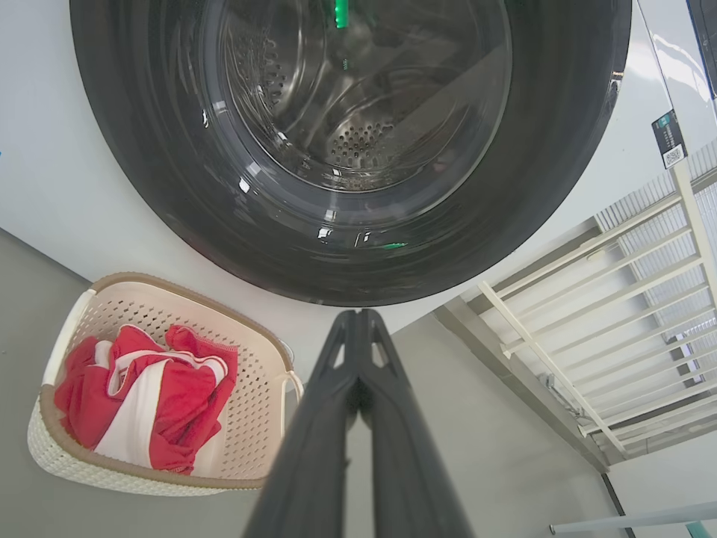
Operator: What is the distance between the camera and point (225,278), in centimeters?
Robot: 50.1 centimeters
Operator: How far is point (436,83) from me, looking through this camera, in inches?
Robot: 15.6 inches
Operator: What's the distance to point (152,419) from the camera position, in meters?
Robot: 0.383 meters
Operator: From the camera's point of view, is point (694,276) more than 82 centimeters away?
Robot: yes
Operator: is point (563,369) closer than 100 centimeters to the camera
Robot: no
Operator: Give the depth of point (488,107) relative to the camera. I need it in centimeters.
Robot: 38.6 centimeters
